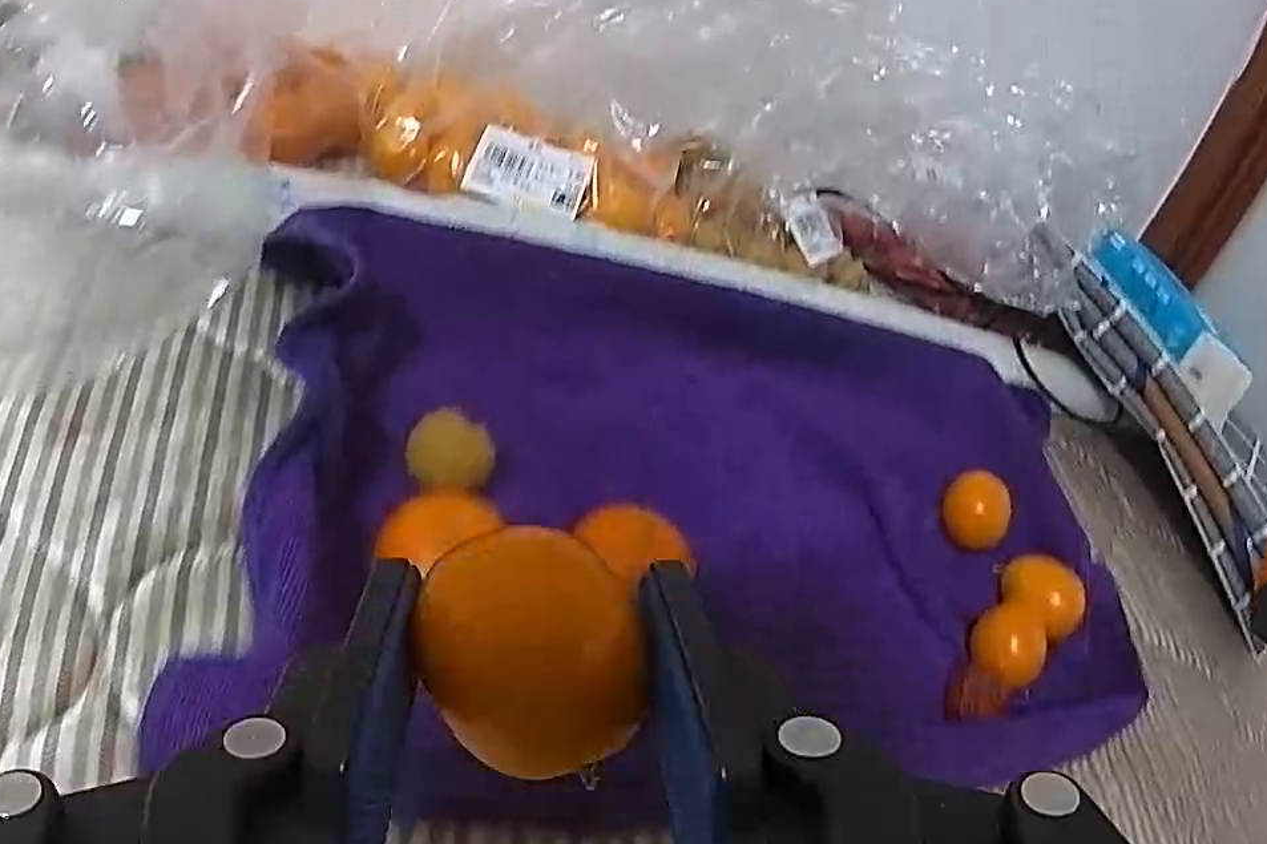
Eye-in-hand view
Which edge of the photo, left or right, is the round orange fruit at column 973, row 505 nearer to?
right

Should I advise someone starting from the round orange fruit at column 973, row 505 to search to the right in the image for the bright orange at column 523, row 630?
no

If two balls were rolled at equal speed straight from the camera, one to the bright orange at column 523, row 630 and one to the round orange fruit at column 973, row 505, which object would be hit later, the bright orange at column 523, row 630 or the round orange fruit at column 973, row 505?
the round orange fruit

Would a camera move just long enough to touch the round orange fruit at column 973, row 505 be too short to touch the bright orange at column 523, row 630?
no

